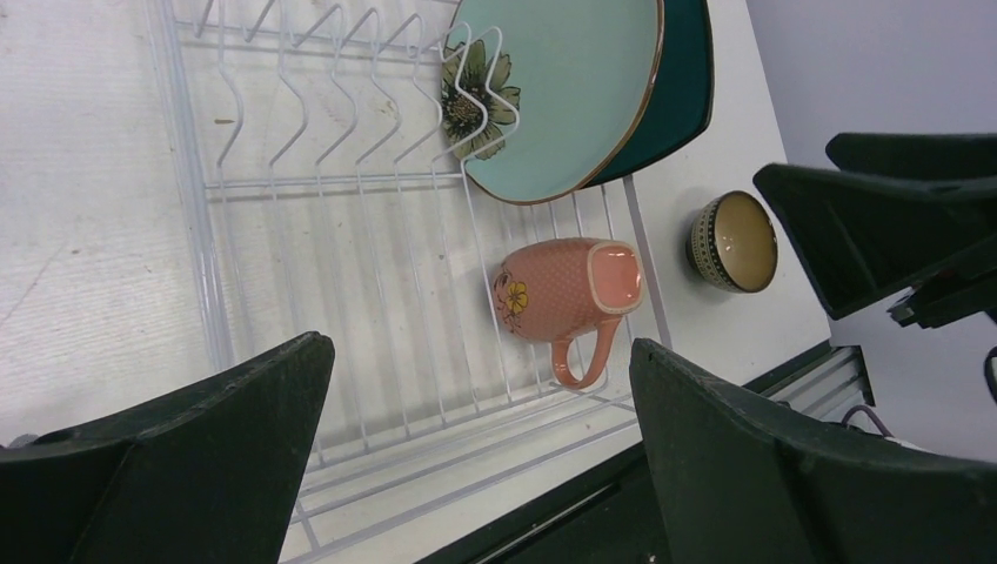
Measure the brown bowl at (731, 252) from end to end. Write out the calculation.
True size ≈ 10.9 cm
Edge pixels: (732, 192), (732, 290)
Size in pixels = 290 - 192 = 98 px
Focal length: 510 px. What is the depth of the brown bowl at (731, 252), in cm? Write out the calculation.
Depth = focal length · true size / size in pixels = 510 · 10.9 / 98 = 56.7 cm
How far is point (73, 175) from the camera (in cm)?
30.4
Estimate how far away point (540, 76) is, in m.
0.369
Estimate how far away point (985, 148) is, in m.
0.237
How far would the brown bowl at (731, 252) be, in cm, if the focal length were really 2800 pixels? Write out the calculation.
Depth = focal length · true size / size in pixels = 2800 · 10.9 / 98 = 311.4 cm
